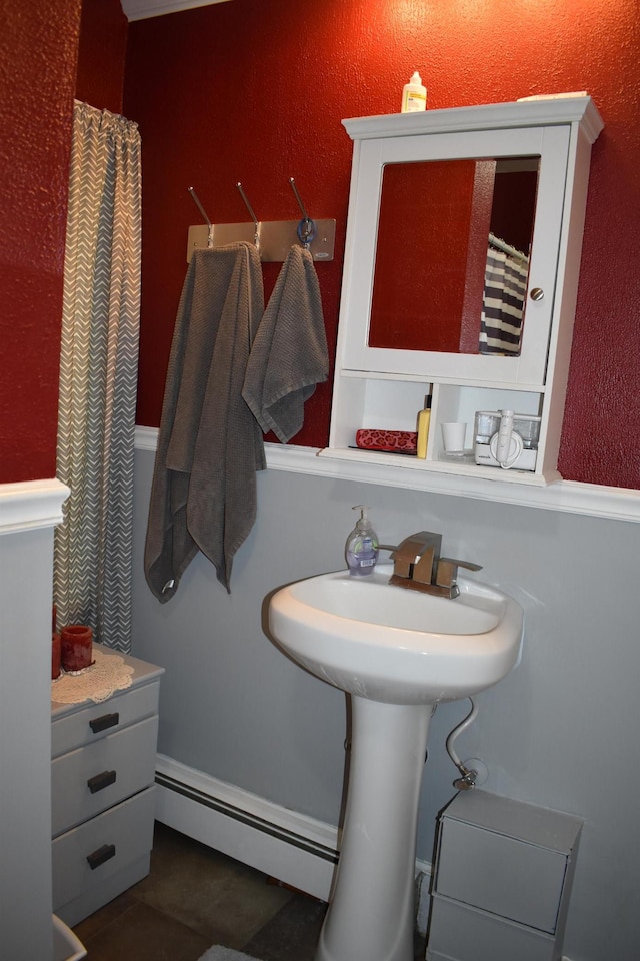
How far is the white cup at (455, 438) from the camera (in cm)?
180.2
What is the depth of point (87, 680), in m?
2.02
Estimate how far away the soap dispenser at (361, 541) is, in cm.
192.7
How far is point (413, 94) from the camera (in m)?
1.78
